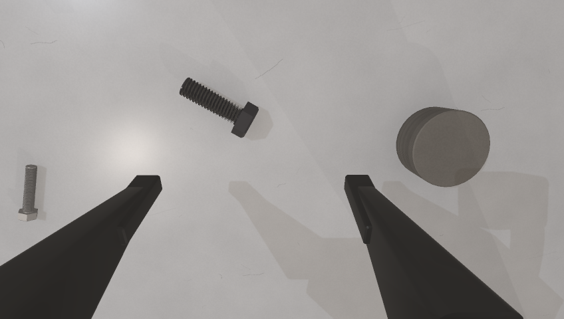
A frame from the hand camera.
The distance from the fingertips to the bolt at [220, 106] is 48mm.
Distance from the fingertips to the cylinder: 94mm.
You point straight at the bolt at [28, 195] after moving 121mm left and 27mm down.
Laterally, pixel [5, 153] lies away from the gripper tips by 134mm left.
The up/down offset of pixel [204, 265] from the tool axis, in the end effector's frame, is 76mm down.
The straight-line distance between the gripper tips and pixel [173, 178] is 68mm.
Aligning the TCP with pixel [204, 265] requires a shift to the left.
